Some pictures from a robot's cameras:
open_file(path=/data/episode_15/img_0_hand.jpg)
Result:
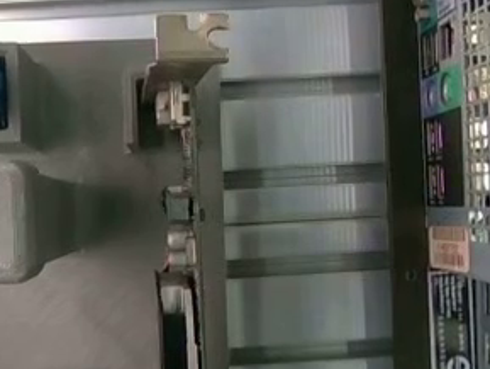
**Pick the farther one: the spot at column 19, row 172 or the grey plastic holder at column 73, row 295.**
The grey plastic holder at column 73, row 295.

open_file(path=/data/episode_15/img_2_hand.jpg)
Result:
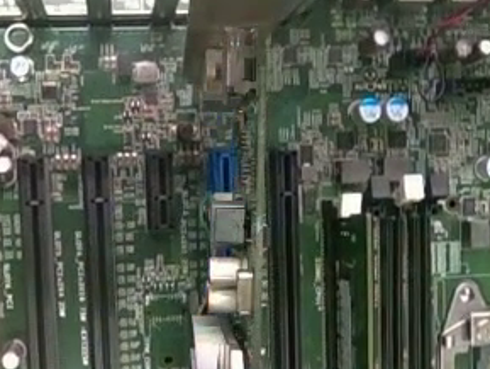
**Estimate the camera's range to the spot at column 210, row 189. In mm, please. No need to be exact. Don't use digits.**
Two hundred twenty millimetres.

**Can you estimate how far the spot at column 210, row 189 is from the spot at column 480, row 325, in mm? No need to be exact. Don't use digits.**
One hundred seven millimetres.

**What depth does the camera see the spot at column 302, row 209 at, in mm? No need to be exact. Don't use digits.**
Two hundred thirty-two millimetres.

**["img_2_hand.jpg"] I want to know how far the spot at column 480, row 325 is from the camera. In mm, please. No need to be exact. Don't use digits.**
Two hundred thirty-nine millimetres.

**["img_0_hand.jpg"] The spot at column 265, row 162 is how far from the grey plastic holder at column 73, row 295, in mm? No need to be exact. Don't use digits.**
One hundred four millimetres.

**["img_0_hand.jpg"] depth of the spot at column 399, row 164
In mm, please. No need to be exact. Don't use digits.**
Two hundred eighty-nine millimetres.

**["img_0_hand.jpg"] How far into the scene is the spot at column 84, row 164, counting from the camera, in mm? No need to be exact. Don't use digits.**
Two hundred eighty-nine millimetres.

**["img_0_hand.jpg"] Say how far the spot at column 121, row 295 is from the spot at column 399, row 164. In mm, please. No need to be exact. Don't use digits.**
One hundred thirty-two millimetres.

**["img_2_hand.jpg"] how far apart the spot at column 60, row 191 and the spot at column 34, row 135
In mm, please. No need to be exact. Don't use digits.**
Twenty millimetres.

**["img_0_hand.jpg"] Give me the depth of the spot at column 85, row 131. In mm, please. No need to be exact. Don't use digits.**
Two hundred ninety millimetres.

